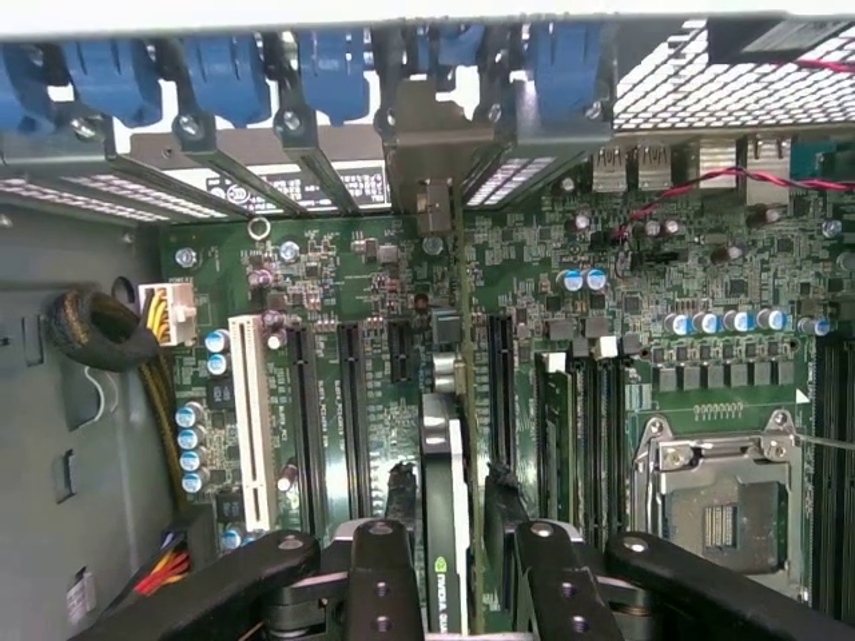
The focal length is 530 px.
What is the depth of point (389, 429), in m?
0.22
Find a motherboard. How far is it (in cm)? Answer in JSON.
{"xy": [335, 281], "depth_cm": 21.7}
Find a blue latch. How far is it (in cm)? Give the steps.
Location: (221, 68)
Edge pixels: (192, 87), (262, 70)
Span in the image = √((262 − 192)² + (87 − 70)²) = 72 px
Physical span ≈ 1.3 cm
Depth = focal length × physical span / span in the image = 530 × 1.3 / 72 = 9.6 cm
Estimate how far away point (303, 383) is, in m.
0.22
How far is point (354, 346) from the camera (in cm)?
21.8
